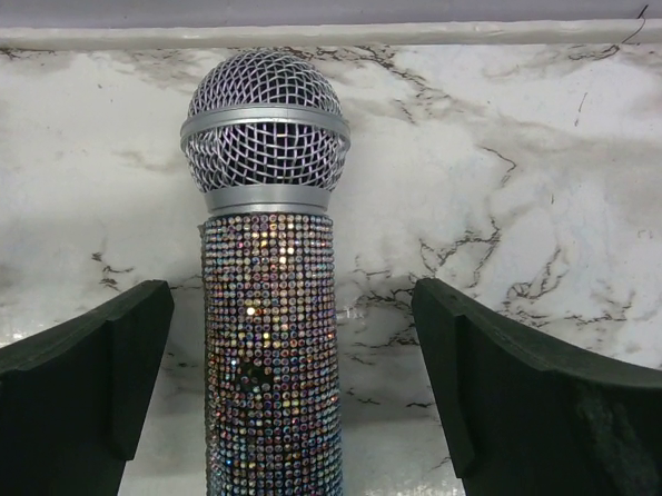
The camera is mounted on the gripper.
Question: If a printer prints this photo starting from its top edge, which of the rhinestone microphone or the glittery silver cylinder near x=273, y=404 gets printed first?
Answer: The rhinestone microphone

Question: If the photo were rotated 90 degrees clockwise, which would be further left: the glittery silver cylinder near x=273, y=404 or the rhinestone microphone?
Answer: The glittery silver cylinder

